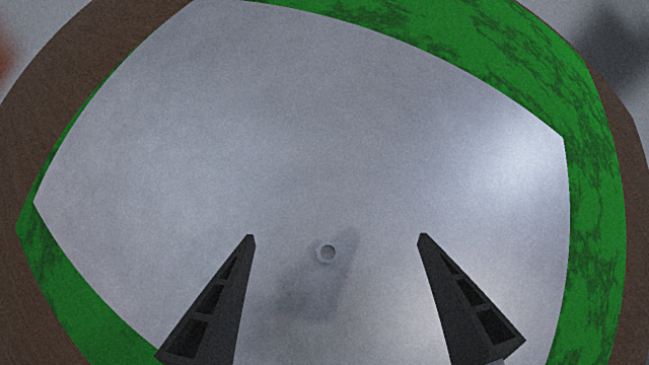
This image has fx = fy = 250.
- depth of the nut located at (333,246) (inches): 7
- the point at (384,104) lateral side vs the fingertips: right
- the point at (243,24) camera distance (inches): 11
